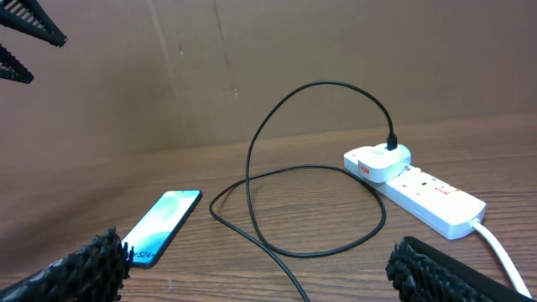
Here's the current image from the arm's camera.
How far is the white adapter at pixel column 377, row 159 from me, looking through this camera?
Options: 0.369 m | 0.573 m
0.369 m
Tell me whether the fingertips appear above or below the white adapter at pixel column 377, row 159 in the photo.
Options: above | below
below
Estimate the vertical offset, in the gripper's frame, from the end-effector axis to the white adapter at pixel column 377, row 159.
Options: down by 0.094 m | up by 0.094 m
down by 0.094 m
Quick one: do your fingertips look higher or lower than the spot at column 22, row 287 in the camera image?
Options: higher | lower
higher
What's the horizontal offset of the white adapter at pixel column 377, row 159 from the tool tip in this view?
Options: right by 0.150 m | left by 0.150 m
right by 0.150 m
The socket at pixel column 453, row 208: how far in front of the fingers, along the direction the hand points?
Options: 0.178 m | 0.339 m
0.178 m
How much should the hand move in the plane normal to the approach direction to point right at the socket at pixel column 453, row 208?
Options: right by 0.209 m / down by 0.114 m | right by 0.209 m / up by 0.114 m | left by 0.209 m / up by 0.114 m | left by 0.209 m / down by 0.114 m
right by 0.209 m / down by 0.114 m
